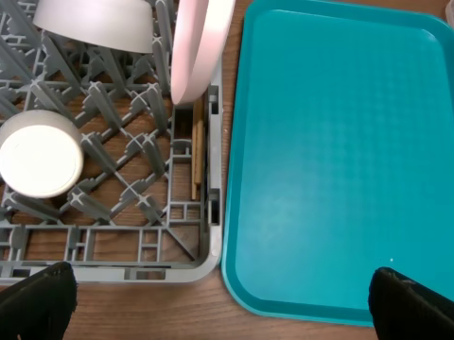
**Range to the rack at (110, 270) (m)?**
0.218 metres.

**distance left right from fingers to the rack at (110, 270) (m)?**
Left 0.080 metres.

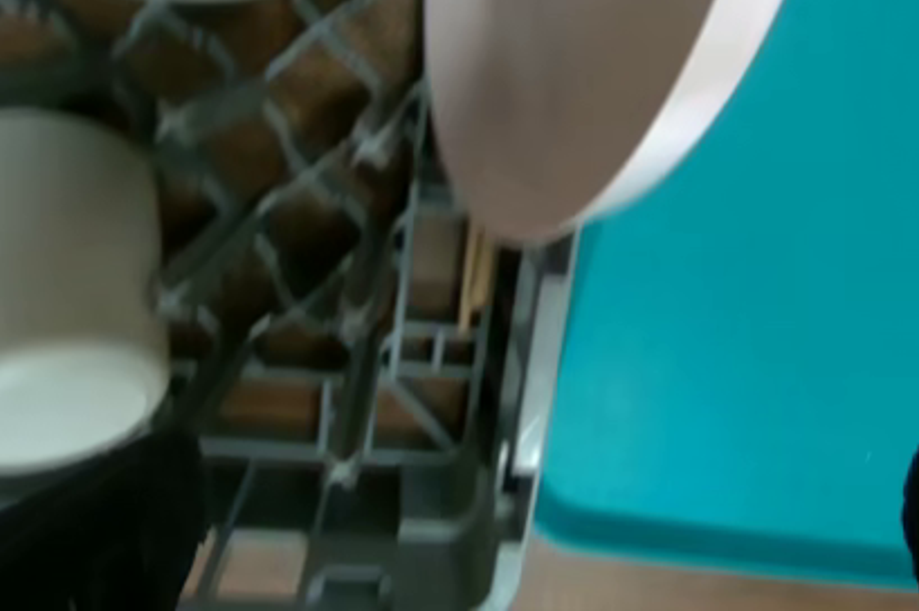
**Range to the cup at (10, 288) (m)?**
0.184 metres.

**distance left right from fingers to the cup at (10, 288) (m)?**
Left 0.139 metres.

